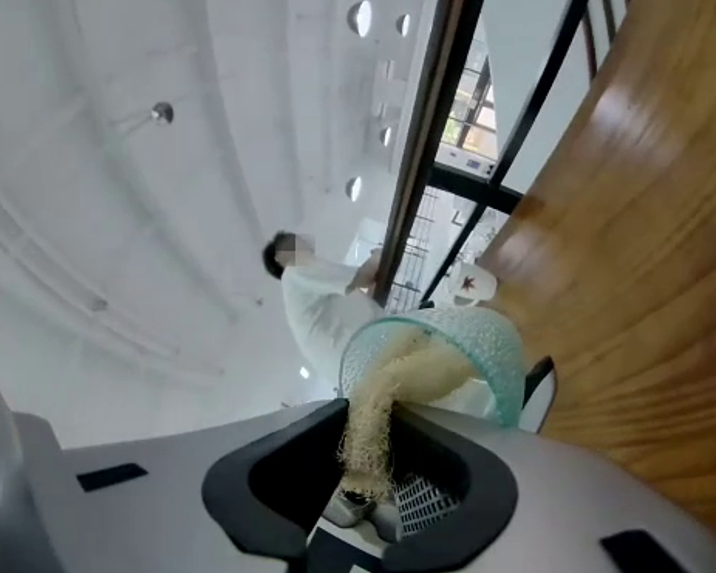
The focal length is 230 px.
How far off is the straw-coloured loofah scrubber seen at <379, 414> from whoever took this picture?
It's roughly 9.1 cm from the lens.
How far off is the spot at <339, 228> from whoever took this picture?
It's roughly 493.9 cm from the lens.
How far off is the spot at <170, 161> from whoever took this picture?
It's roughly 209.4 cm from the lens.
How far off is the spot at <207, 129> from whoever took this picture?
It's roughly 230.3 cm from the lens.
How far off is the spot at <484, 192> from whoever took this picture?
It's roughly 52.2 cm from the lens.
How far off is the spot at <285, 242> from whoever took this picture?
It's roughly 109.8 cm from the lens.
